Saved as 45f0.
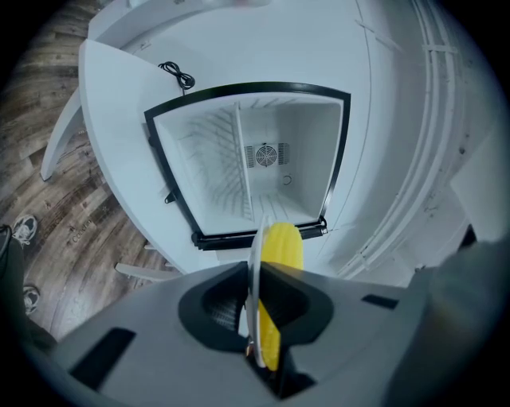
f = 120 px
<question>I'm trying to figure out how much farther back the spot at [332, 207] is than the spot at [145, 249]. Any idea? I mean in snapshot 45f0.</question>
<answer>about 55 centimetres</answer>
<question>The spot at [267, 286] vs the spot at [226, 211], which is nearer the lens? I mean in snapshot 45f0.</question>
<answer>the spot at [267, 286]</answer>
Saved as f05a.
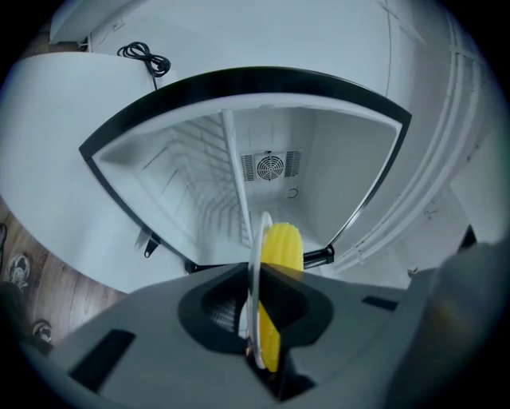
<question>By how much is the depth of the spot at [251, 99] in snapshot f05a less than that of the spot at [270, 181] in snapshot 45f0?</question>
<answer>45 centimetres</answer>
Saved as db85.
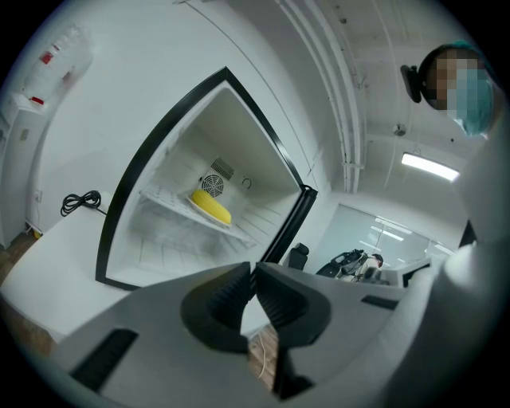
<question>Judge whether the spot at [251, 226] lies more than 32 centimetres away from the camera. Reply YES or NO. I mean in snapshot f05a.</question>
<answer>YES</answer>
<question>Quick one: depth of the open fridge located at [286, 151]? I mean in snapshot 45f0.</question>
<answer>about 45 centimetres</answer>
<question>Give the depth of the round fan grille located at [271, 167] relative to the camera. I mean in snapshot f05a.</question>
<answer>about 34 centimetres</answer>
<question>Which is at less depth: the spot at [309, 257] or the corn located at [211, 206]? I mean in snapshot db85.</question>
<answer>the corn located at [211, 206]</answer>
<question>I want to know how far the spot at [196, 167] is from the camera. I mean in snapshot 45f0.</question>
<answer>about 37 centimetres</answer>
